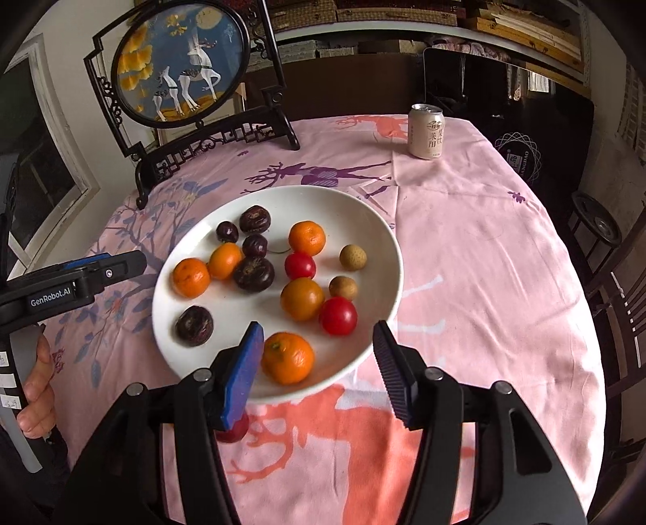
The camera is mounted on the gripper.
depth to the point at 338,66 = 83cm.
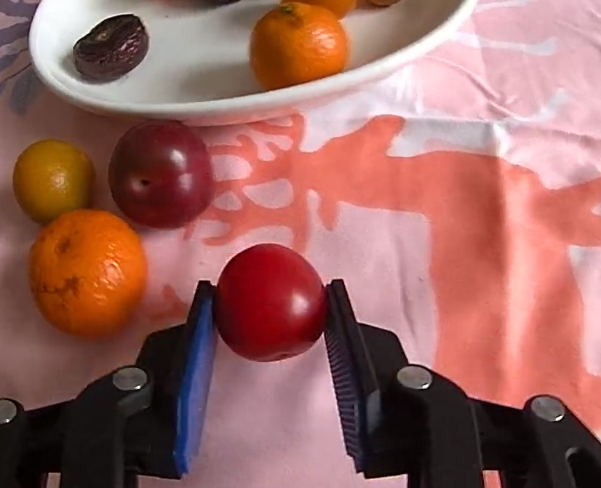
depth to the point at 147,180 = 14cm.
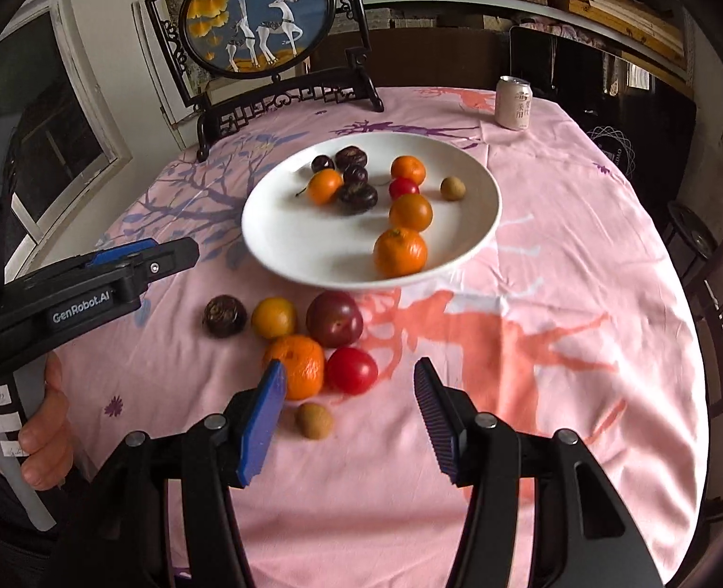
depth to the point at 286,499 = 15cm.
